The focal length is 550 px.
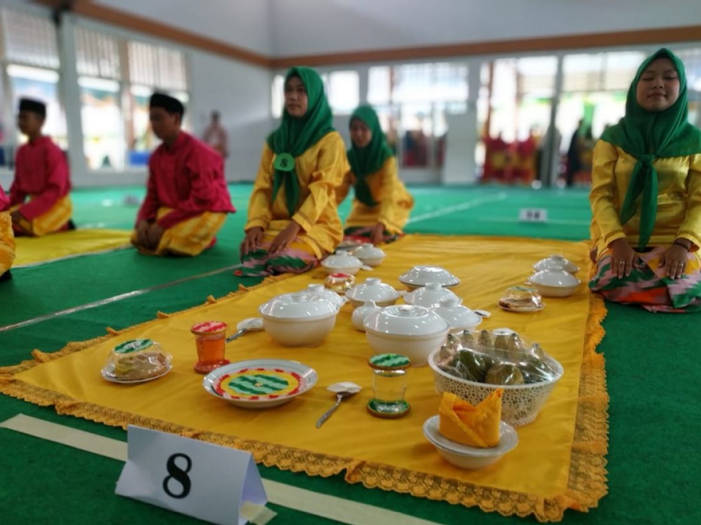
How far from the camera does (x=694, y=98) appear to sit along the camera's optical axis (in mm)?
10094

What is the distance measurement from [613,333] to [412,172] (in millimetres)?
11303

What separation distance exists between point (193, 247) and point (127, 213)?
2791mm

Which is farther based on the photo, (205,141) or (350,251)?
(205,141)

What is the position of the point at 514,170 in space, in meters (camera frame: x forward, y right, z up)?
(11.93, 3.56, 2.00)

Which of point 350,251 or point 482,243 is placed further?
point 482,243

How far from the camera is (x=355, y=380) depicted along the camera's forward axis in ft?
4.69

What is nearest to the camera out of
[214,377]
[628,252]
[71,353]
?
[214,377]

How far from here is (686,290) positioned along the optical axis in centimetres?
209

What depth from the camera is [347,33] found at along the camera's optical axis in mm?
12385

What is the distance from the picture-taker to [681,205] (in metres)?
2.24

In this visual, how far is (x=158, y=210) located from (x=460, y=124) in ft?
31.2

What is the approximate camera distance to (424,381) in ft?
4.60

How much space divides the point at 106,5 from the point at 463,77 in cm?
696

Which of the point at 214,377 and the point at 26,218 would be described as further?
the point at 26,218

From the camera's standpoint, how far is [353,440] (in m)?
1.12

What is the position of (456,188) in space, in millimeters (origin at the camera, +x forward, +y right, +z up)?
(11086, 2139, 1498)

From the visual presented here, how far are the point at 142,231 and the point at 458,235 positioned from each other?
2.18 meters

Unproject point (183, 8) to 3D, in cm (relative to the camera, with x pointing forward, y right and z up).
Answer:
(1085, -325, 497)

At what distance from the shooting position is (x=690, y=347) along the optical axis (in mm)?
1716

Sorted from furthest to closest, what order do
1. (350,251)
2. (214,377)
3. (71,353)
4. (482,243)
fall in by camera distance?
(482,243), (350,251), (71,353), (214,377)

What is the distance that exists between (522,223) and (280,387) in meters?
4.14

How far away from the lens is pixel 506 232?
441 cm
